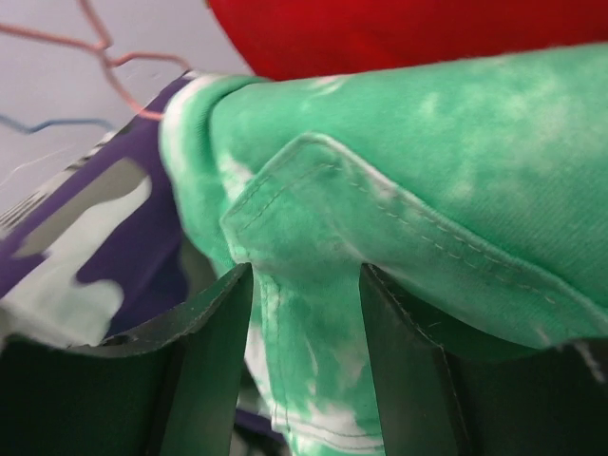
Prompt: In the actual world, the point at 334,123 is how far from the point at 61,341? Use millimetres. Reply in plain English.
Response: Going straight from the point at 334,123 to the point at 61,341 covers 151 millimetres.

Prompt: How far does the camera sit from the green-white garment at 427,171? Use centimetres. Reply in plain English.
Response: The estimated depth of the green-white garment at 427,171 from the camera is 10.6 centimetres.

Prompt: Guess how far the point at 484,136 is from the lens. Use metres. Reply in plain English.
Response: From the viewpoint of this photo, the point at 484,136 is 0.099 metres away.

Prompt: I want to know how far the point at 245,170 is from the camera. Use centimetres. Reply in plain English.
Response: The camera sees the point at 245,170 at a depth of 14.3 centimetres.

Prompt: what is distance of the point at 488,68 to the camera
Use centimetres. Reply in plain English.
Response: The point at 488,68 sits 10.2 centimetres from the camera.

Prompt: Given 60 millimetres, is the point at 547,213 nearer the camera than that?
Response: No.

